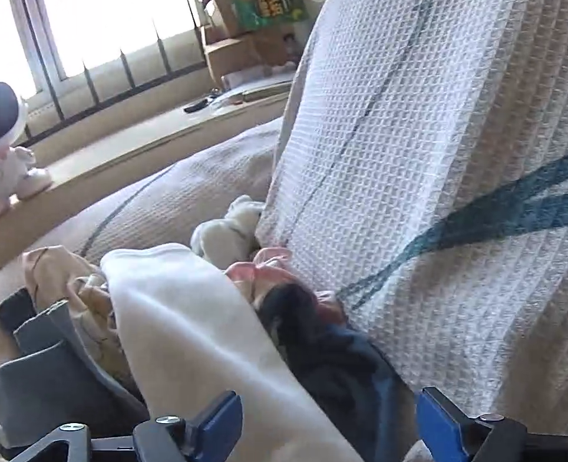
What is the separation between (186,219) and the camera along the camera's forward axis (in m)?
0.608

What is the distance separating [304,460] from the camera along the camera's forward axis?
0.662 feet

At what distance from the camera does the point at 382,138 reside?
335mm

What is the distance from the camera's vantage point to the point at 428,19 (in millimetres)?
311

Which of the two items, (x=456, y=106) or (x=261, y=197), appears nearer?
(x=456, y=106)

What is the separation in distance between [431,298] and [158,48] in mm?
1326

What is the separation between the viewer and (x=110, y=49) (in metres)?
1.258

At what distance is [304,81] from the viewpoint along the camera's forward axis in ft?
1.804

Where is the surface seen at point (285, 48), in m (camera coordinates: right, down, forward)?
(-0.006, -0.541, 1.222)

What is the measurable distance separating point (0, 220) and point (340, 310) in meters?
0.791

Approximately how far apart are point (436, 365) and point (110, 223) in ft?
1.773

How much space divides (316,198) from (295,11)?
1.012 m

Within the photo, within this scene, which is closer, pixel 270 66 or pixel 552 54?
pixel 552 54

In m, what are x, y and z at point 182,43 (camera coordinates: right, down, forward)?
(-0.338, -0.614, 1.318)

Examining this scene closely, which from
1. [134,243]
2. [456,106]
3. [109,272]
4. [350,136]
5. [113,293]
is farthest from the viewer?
[134,243]

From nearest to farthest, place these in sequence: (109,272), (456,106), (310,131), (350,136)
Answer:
(456,106), (109,272), (350,136), (310,131)

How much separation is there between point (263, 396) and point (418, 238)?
0.423ft

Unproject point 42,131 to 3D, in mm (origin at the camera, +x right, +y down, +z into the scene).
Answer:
(-782, -341, 1243)

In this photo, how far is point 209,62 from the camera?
3.956ft

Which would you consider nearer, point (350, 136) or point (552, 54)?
point (552, 54)

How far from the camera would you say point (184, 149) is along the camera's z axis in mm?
889

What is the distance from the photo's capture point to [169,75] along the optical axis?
1321 mm

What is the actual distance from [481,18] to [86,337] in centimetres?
33.2
